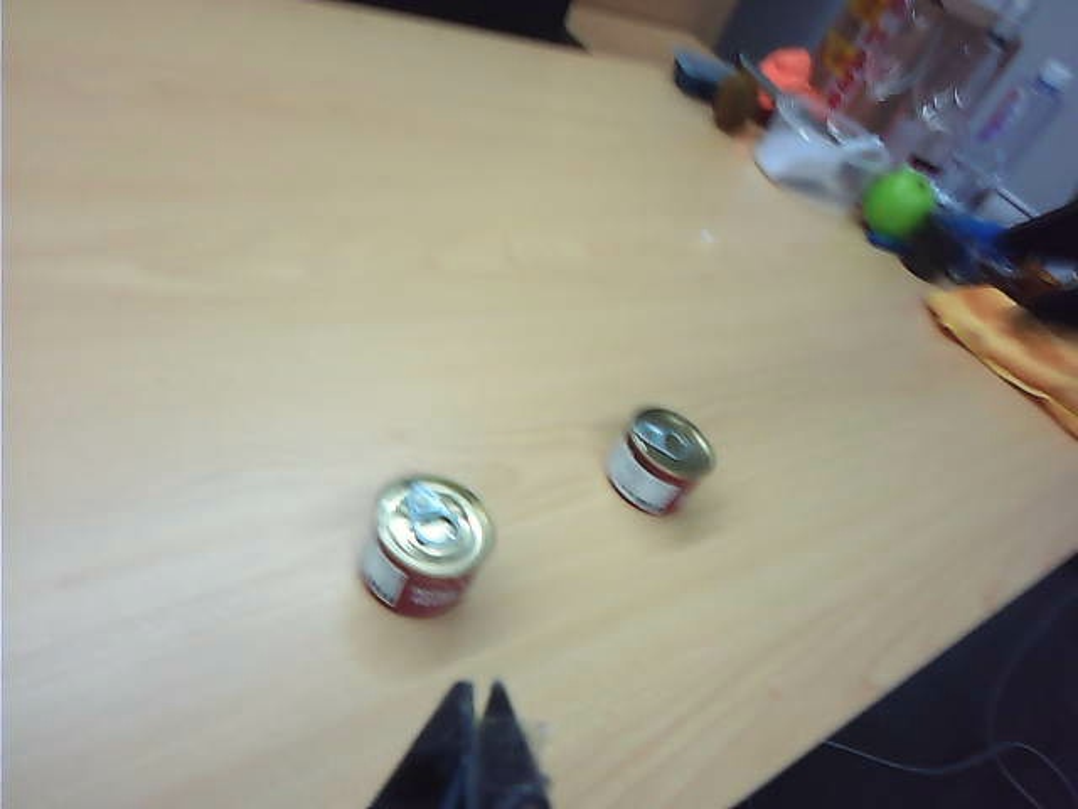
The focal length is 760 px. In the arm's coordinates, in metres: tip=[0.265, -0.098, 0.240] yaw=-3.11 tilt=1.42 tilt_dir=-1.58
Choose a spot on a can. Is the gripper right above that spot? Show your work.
Can: pixel (432, 540)
Spot straight below the gripper: below the image
Gap right in the image ≈ 0.007 m
Gap up in the image ≈ 0.174 m
Image right, in the arm's axes = (cos(yaw), sin(yaw)) = (cos(-3.11), sin(-3.11)) = (-1.000, -0.032)
Image up, in the arm's axes = (-sin(yaw), cos(yaw)) = (0.032, -1.000)
Move = gap right × image right + gap up × image up = 0.007 × (-1.000, -0.032) + 0.174 × (0.032, -1.000) = (-0.001, -0.174) m
New position = tip + move = (0.265, -0.098) + (-0.001, -0.174) = (0.264, -0.272) m
Length of the move = √((-0.001)² + (-0.174)²) = 0.174 m
Lined up (within 0.02 m)? 0.174 ≥ 0.02, so no
